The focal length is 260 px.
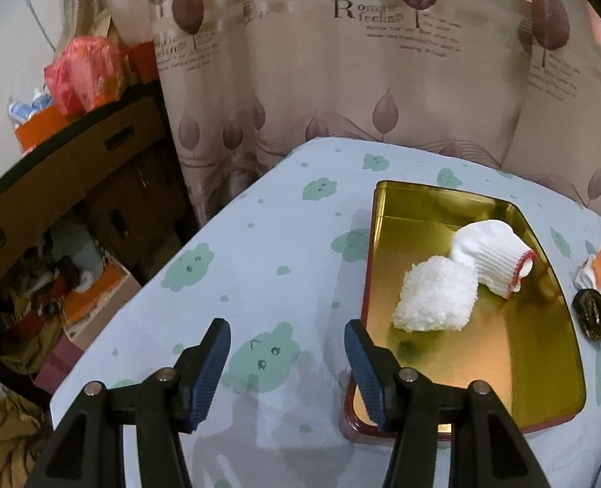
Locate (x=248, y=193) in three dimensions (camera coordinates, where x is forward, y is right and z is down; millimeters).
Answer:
(352, -71, -70)

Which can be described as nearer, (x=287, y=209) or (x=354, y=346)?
(x=354, y=346)

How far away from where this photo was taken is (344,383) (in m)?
0.16

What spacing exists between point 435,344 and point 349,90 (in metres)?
0.46

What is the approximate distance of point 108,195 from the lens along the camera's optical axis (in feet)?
1.78

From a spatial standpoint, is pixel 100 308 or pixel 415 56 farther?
pixel 100 308

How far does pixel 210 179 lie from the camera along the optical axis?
0.61m

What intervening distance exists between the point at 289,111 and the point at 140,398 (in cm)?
54.4

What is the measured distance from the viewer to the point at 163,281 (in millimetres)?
233

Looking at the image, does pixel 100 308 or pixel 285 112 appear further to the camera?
pixel 100 308

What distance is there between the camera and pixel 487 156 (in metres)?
0.38

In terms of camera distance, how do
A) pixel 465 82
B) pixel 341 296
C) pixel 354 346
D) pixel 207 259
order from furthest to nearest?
pixel 465 82
pixel 207 259
pixel 341 296
pixel 354 346

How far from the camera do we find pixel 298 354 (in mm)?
176

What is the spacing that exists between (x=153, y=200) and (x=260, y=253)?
1.951 feet

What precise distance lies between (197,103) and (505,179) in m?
0.62

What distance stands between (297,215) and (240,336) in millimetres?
161

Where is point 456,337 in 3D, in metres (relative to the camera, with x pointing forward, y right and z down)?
(0.170, 0.125, 0.073)

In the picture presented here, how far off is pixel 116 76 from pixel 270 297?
2.167ft

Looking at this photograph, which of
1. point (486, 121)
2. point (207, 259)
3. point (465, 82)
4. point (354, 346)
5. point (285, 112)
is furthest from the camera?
point (285, 112)

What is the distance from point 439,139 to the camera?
414 millimetres

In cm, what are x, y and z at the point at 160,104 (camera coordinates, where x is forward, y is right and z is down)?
(57.0, -38.1, -39.4)

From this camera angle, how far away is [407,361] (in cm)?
16.4

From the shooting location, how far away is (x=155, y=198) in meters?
0.68
